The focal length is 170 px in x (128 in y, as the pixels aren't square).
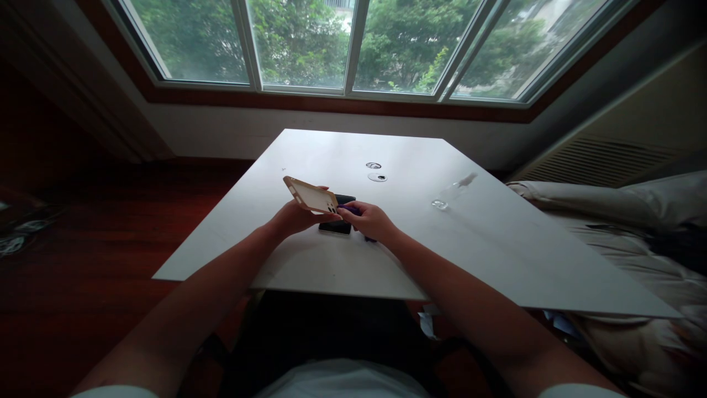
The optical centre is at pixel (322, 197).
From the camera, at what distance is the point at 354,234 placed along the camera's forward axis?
39.1 centimetres

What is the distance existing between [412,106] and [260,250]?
1845mm

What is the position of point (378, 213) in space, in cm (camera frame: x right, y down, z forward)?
(10.7, 4.1, 33.2)

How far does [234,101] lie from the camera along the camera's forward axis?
138.2 cm

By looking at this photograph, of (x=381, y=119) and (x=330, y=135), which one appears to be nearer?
(x=330, y=135)

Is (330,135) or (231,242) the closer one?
(231,242)

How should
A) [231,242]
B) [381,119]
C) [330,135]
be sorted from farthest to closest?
[381,119] → [330,135] → [231,242]

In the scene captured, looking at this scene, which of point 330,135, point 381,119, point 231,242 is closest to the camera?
point 231,242

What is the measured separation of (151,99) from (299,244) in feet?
6.522

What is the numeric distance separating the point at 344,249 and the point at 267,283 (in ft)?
0.531

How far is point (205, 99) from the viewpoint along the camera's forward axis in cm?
137.6

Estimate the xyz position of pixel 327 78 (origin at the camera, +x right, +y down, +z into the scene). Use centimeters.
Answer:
(22.2, -692.1, 750.9)

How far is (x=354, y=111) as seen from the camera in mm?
1540

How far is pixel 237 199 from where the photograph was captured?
485mm

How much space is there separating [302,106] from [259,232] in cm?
160.8

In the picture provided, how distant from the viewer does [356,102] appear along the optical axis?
4.703 feet

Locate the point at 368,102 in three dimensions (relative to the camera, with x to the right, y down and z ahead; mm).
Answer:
(384, -1065, 1450)

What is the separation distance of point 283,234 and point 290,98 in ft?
5.063

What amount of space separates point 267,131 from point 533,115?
8.047 feet

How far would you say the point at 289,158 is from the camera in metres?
0.692

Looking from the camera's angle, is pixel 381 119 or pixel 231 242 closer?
pixel 231 242

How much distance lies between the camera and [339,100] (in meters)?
1.413

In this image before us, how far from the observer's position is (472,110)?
1529 mm
